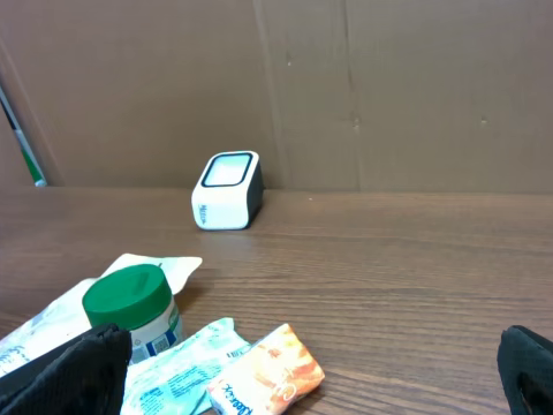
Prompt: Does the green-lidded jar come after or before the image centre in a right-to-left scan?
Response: after

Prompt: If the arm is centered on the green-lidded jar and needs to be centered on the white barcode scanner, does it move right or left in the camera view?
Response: right

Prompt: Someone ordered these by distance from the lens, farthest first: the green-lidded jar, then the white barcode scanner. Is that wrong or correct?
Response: wrong

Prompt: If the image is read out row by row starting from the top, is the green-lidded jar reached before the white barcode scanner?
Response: no

